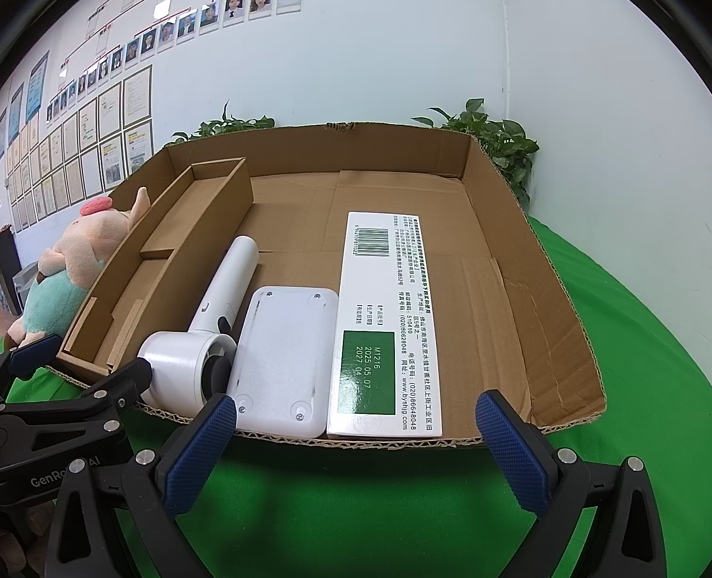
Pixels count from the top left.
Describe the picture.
An open cardboard box holding a few white items sits on a green surface in front of dark gripper jaws with blue pads, with a plush toy at the left and plants behind.
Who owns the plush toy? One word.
Unknown
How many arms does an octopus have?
An octopus has eight arms.
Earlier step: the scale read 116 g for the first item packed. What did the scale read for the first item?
The scale read 116 g.
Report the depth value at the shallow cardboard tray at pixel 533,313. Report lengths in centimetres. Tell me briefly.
Somewhere near 18.4 centimeters.
